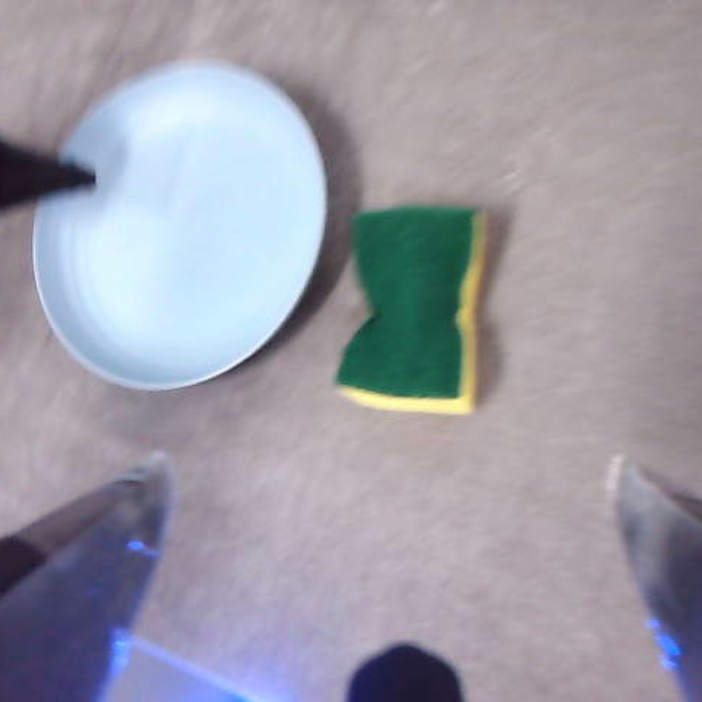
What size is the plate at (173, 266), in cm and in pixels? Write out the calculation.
Real span ≈ 20.7 cm
Edge pixels: (111, 381), (250, 71)
Apparent span = √((250 − 111)² + (381 − 71)²) = 340 px
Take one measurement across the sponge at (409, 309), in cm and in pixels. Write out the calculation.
Real span ≈ 10.5 cm
Edge pixels: (404, 410), (416, 206)
Apparent span = √((416 − 404)² + (410 − 206)²) = 204 px
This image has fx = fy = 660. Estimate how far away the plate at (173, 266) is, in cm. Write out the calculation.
Distance = focal length × real span ÷ apparent span = 660 × 20.7 ÷ 340 = 40.2 cm
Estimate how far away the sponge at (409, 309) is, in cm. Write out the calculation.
Distance = focal length × real span ÷ apparent span = 660 × 10.5 ÷ 204 = 34.0 cm
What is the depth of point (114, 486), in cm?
9.0
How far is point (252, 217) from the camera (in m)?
0.41
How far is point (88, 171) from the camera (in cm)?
43.0
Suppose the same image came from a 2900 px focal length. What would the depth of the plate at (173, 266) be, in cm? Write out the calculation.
Distance = focal length × real span ÷ apparent span = 2900 × 20.7 ÷ 340 = 176.6 cm
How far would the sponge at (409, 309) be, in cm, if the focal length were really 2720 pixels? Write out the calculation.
Distance = focal length × real span ÷ apparent span = 2720 × 10.5 ÷ 204 = 140.0 cm
